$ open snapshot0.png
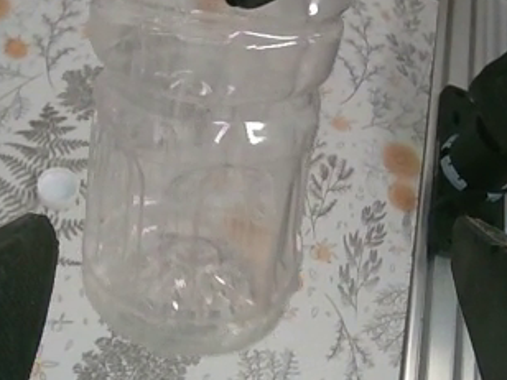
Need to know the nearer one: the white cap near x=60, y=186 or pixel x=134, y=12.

pixel x=134, y=12

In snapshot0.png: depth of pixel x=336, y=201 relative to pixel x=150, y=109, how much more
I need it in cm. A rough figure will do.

42

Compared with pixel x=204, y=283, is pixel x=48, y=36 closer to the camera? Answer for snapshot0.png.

No.

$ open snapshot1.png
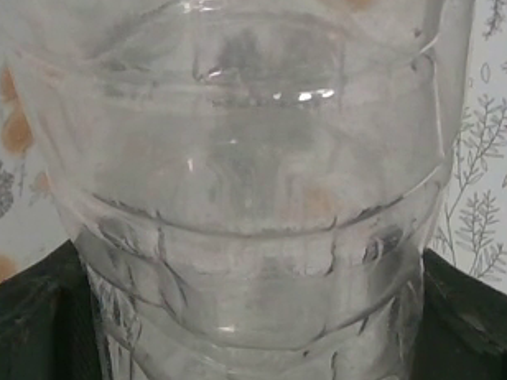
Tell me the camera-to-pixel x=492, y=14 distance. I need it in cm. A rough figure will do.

37

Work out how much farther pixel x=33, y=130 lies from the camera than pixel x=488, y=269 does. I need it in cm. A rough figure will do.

9

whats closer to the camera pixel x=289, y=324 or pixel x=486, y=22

pixel x=289, y=324

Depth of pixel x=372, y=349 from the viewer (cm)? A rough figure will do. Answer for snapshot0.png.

51

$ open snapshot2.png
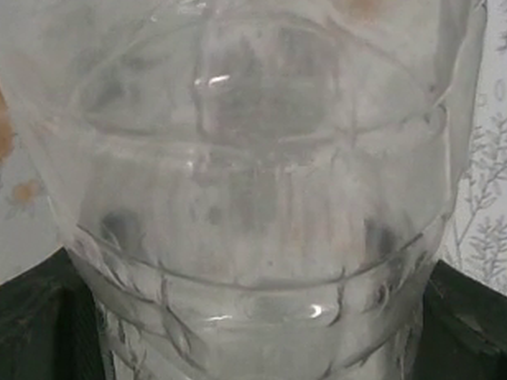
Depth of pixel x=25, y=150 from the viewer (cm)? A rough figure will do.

41

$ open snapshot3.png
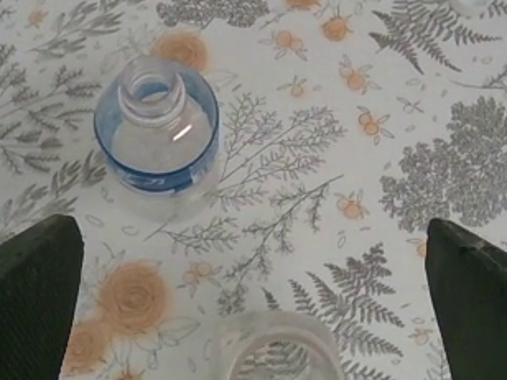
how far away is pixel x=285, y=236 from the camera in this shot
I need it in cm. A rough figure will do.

43

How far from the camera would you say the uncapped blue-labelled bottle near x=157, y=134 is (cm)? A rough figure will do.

30

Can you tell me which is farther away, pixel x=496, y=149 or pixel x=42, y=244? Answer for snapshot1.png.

pixel x=42, y=244

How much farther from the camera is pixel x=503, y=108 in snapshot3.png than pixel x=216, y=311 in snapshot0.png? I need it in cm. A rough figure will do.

30

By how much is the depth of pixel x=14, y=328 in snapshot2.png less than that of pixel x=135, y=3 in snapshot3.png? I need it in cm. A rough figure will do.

39

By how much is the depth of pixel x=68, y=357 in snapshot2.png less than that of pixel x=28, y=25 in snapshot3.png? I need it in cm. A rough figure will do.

37

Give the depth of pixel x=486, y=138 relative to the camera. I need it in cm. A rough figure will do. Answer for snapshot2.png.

35

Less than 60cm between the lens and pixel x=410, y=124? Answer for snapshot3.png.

Yes.

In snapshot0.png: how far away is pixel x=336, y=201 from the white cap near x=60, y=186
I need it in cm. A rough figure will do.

23

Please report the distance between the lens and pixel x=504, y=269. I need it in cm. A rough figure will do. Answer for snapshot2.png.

34

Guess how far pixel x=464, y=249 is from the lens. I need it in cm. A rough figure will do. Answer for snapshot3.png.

12

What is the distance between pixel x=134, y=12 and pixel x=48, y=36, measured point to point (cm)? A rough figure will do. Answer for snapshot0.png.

47

